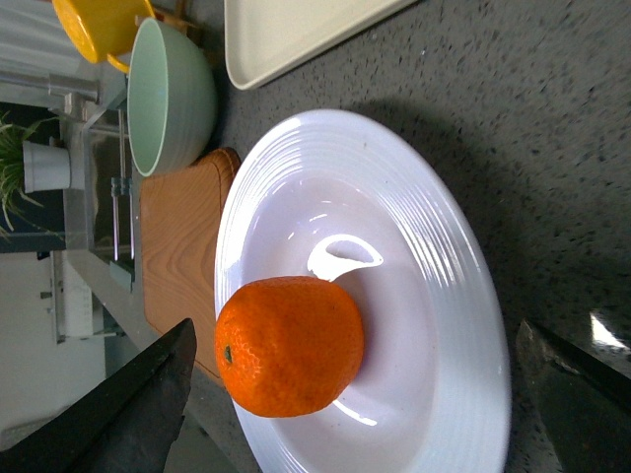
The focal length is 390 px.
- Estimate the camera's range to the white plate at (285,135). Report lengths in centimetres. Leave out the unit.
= 20.5
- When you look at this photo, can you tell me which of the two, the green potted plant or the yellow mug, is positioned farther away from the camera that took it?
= green potted plant
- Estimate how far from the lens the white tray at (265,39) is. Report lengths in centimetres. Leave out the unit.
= 27.4
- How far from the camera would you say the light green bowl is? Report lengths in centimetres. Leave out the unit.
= 29.9
